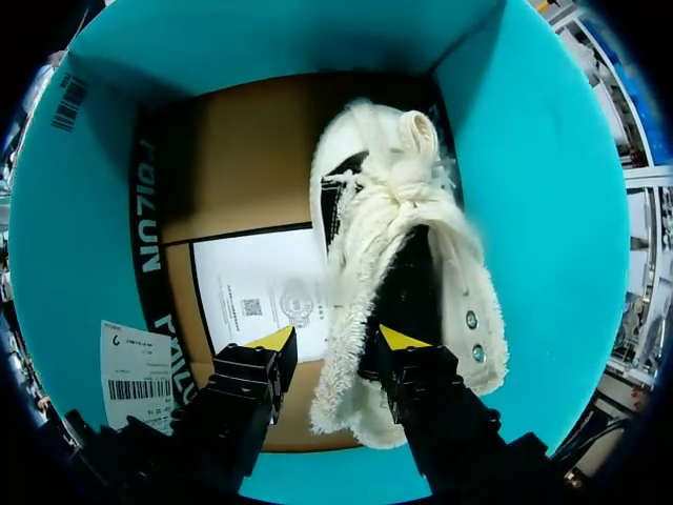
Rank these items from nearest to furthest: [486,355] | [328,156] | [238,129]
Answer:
[486,355]
[328,156]
[238,129]

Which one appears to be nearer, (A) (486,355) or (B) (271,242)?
(A) (486,355)

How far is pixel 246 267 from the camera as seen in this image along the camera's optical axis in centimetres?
16.4

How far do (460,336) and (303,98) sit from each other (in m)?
0.207

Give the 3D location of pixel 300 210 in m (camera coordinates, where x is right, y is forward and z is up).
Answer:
(-0.027, 0.164, 0.029)

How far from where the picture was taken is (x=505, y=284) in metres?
0.107

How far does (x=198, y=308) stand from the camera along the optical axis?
0.533ft

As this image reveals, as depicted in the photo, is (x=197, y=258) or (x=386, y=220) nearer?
(x=386, y=220)

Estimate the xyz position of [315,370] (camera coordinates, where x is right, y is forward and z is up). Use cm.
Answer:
(-1.8, 17.3, -10.7)

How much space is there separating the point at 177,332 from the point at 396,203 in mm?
209

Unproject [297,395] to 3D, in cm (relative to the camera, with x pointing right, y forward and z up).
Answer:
(-3.6, 17.2, -13.6)

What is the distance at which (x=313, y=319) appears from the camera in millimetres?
171

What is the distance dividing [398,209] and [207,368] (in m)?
0.213

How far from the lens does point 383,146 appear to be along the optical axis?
4.02 inches

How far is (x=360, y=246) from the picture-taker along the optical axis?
0.092 metres

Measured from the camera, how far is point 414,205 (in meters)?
0.088

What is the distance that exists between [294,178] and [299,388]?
0.182 meters

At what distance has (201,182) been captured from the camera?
15.5cm

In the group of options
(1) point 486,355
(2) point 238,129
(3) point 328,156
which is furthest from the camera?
(2) point 238,129

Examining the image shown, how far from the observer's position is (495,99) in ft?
0.286

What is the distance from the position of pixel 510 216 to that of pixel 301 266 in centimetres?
14.9

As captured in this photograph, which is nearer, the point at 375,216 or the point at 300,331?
the point at 375,216

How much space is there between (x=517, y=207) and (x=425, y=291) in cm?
7.5
